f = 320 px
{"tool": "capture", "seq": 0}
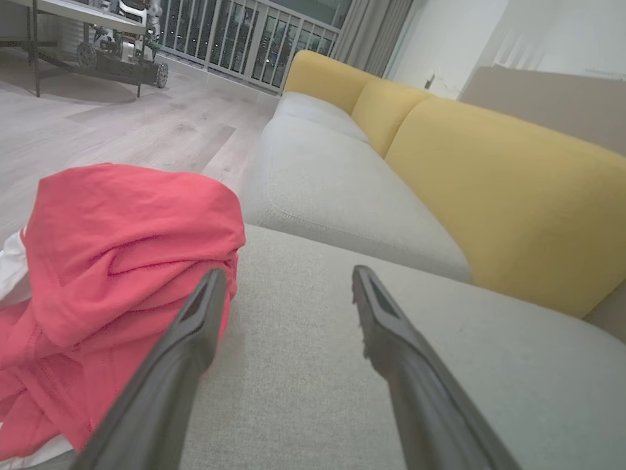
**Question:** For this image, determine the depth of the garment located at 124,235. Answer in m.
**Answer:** 0.19

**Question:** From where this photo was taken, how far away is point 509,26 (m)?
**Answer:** 1.70

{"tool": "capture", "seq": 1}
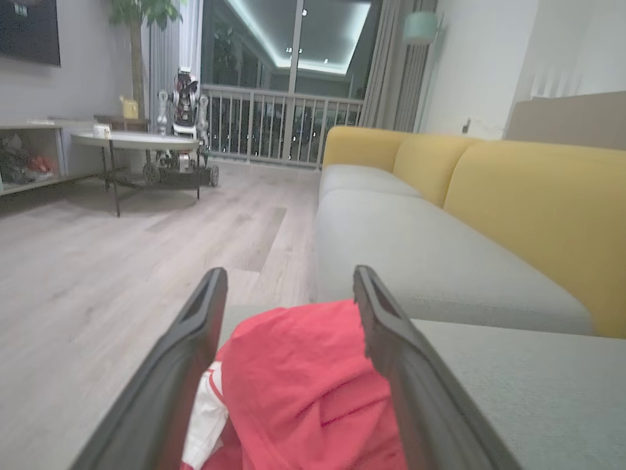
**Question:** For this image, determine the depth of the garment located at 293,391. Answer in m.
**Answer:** 0.21

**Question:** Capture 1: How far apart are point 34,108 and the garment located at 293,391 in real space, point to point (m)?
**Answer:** 2.86

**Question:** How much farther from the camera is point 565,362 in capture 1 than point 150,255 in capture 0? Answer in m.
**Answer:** 0.24

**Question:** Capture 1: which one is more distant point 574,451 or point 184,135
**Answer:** point 184,135

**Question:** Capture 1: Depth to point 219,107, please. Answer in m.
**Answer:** 3.97

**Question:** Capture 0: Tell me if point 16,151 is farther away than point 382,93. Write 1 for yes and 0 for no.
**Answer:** 0

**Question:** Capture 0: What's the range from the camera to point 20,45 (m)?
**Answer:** 2.16

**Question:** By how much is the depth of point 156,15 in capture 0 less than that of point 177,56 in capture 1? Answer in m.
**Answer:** 1.19

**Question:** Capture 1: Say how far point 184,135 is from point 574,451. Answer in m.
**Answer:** 2.99

